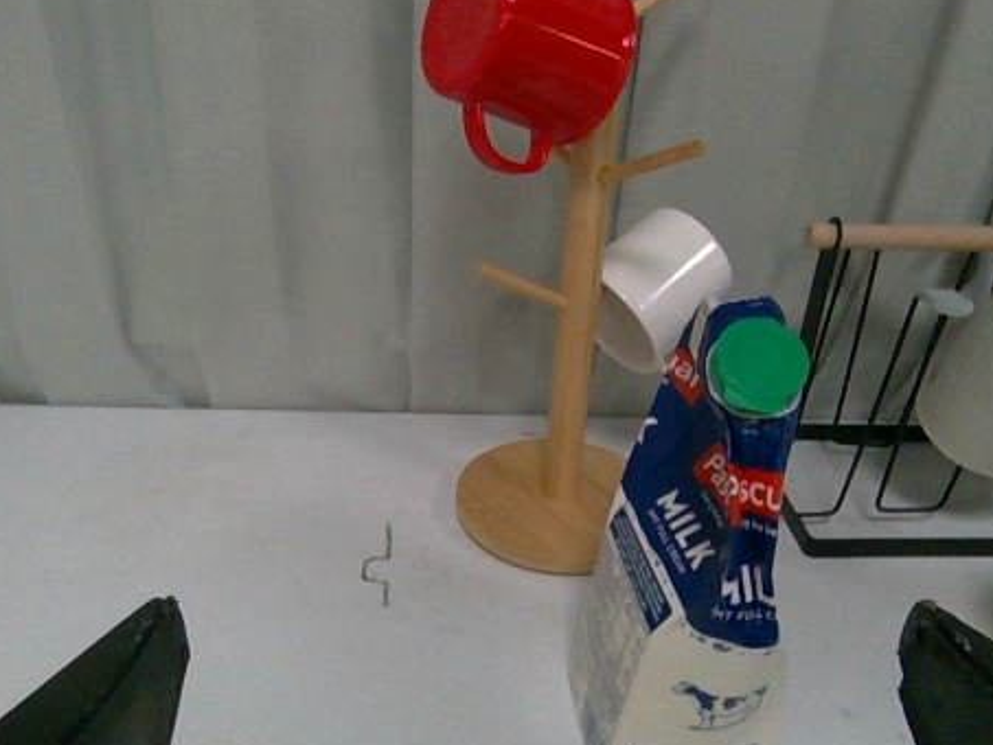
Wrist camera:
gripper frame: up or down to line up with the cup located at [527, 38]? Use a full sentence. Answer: In the end effector's frame, the vertical direction toward the cup located at [527, 38] is up.
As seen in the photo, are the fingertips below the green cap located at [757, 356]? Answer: Yes.
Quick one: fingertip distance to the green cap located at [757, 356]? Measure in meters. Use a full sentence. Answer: The Euclidean distance from the gripper fingertips to the green cap located at [757, 356] is 0.206 meters.
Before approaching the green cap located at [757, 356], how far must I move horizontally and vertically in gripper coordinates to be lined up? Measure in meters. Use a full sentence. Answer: To center the green cap located at [757, 356] on the tool axis, the gripper moves 0.091 meters right and 0.053 meters down.
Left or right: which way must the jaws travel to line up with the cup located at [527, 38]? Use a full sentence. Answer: Horizontally, the cup located at [527, 38] is offset from the gripper to the right.
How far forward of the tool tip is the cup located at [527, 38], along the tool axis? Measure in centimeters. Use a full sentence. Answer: The along-axis distance from the fingertips to the cup located at [527, 38] works out to 31.0 centimeters.
